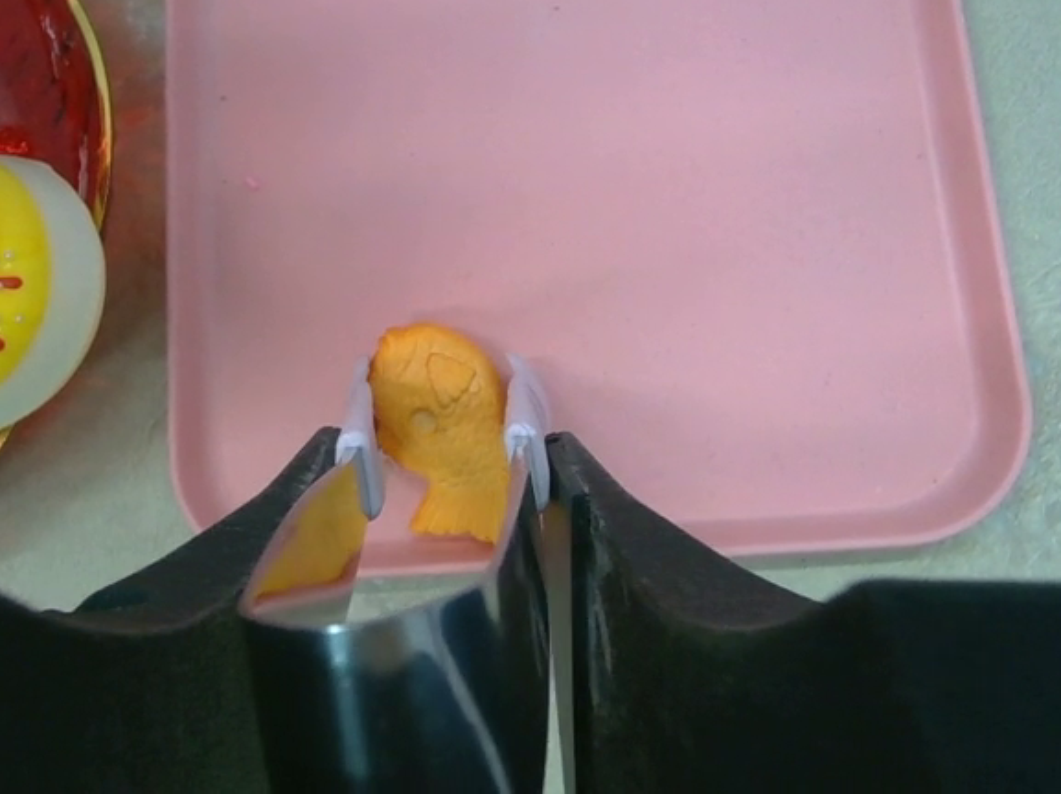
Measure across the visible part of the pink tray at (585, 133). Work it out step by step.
Actual span ≈ 22.5 cm
Opposite edges: (170, 233), (997, 233)
Span in the image = 997 - 170 = 827 px
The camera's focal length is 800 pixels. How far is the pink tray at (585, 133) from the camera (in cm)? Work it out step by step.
Distance from the camera = focal length × actual span / span in the image = 800 × 22.5 / 827 = 21.8 cm
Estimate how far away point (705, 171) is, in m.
0.221
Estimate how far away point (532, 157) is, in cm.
22.7
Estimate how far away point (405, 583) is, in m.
0.211
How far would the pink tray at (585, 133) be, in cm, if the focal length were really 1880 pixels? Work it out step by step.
Distance from the camera = focal length × actual span / span in the image = 1880 × 22.5 / 827 = 51.1 cm
